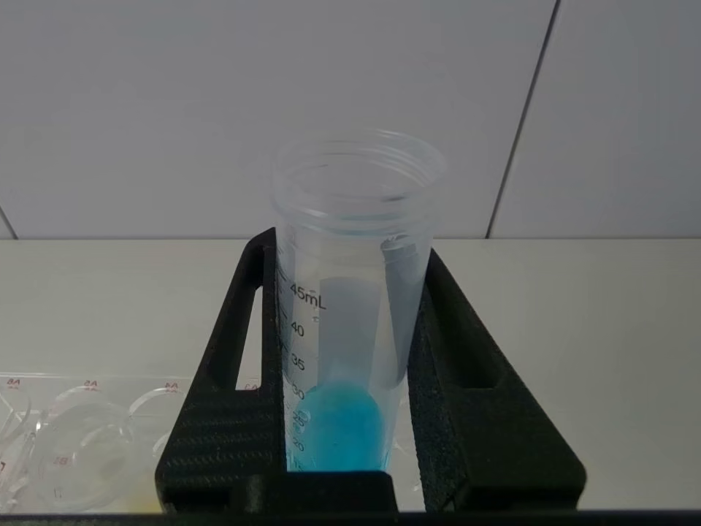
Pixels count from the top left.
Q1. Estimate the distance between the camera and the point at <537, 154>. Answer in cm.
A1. 35.2 centimeters.

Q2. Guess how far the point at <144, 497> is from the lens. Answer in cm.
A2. 23.8 centimeters.

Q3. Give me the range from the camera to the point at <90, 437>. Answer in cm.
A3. 25.9 centimeters.

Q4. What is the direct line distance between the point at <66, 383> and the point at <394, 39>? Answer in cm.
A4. 30.0 centimeters.

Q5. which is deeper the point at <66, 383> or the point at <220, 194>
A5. The point at <220, 194>.

